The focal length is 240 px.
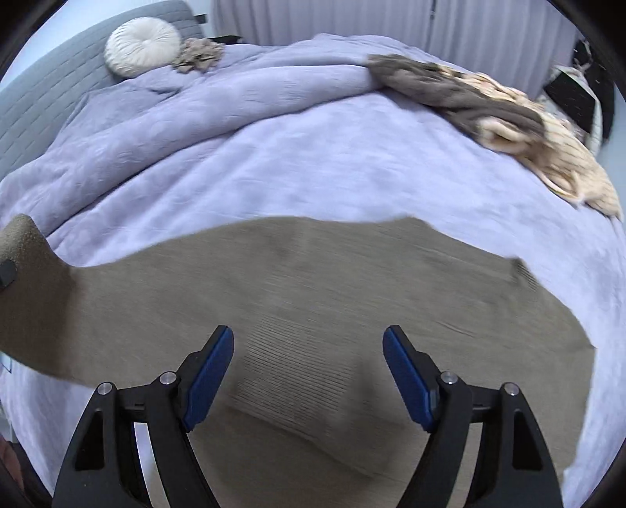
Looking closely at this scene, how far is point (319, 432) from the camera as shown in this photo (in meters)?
0.132

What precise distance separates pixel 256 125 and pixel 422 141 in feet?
0.817

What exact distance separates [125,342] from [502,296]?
0.343 meters

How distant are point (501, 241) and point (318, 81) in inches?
14.81

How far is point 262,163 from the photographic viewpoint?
0.258 metres

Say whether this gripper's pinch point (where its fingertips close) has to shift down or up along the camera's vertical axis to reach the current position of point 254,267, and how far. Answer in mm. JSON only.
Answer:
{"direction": "up", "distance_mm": 36}

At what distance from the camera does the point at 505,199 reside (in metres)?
0.224

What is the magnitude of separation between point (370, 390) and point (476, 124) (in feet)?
1.398

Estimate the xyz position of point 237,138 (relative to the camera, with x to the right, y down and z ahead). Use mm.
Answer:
(-98, -180, 295)

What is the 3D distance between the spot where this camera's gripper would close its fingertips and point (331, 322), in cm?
4.4

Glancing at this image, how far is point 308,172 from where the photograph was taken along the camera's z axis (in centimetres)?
25.0

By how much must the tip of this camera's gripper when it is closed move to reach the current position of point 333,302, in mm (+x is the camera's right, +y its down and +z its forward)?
(19, -10, 48)

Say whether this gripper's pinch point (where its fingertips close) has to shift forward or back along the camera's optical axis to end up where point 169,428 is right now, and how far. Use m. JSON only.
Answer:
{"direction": "back", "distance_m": 0.081}

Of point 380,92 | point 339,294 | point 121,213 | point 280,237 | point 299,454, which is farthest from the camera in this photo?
point 380,92

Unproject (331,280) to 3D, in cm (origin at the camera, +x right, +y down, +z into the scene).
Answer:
(1.9, 1.1, 18.6)

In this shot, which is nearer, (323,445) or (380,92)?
(323,445)

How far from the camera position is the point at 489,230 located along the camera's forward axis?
207 mm

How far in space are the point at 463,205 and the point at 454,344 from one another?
0.160 m

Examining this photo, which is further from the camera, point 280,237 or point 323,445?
point 280,237

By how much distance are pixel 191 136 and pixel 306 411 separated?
35.8 cm

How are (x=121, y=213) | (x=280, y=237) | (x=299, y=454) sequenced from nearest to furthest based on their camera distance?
(x=299, y=454) < (x=280, y=237) < (x=121, y=213)

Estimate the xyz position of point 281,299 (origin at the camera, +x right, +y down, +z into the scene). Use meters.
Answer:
(-0.019, 0.025, 0.179)

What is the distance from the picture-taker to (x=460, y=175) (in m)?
0.250

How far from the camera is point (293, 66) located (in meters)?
0.330

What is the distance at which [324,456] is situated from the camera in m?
0.123

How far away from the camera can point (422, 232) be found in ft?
0.671

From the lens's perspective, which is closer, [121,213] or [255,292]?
[255,292]
